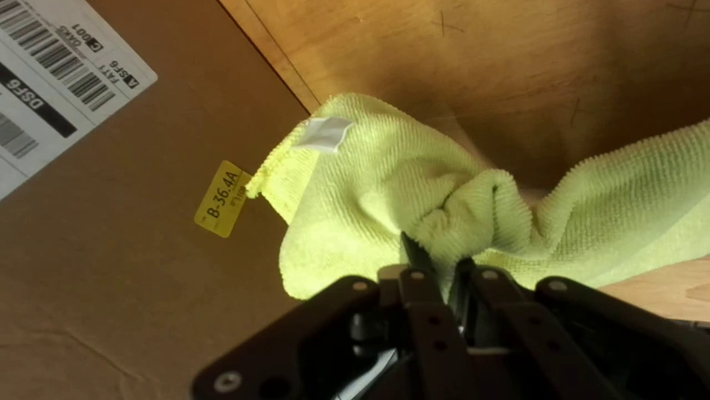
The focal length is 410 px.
Would a person carrying the yellow sticker at 222,199 over to the white shipping label at 60,72 have to move it toward the right or the left side of the photo?
Answer: left
Which direction, right or left, gets the yellow-green cloth at 355,183 over to the yellow sticker at 222,199?
Answer: left
With the white shipping label at 60,72 as the reference, is the white tag at 324,134 to its left or right in the image?
Answer: right
To get the cardboard box at 138,250 over to the white tag at 324,134, would it have to go right or left in the image?
Answer: right
Would a finger opening of 0.01 m be wide enough for the yellow sticker at 222,199?
Answer: no
Seen from the camera, does the yellow sticker at 222,199 appear closer or farther than the yellow-green cloth at 355,183?
Answer: farther
Looking at the picture, is the yellow-green cloth at 355,183 down or up from the cardboard box at 138,250? Just say which.
Answer: up
Which vertical direction in the frame gets the yellow sticker at 222,199 over to the white tag at 324,134?
Answer: up
